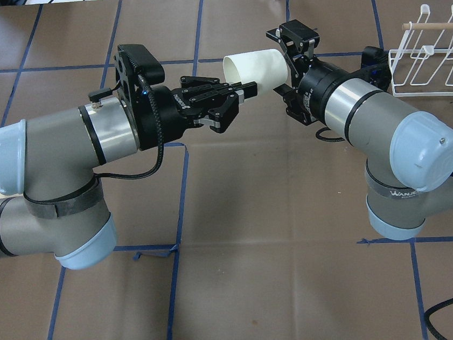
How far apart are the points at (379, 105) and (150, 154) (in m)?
0.635
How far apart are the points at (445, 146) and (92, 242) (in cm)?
42.4
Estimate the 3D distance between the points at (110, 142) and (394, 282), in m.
0.587
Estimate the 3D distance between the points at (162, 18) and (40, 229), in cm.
77.3
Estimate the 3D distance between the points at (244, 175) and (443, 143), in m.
0.547
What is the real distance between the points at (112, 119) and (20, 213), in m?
0.159
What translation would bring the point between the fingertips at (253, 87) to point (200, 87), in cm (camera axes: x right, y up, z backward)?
-7.2, -0.6, 3.7
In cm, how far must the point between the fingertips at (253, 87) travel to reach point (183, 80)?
10.3
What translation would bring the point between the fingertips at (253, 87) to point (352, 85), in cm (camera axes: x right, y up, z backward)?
12.6, -1.5, 10.7
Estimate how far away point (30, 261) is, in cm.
80.0
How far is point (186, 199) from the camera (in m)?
0.839
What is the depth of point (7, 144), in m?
0.392
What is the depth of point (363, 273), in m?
0.756
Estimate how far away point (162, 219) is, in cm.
82.4
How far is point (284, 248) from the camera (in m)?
0.779
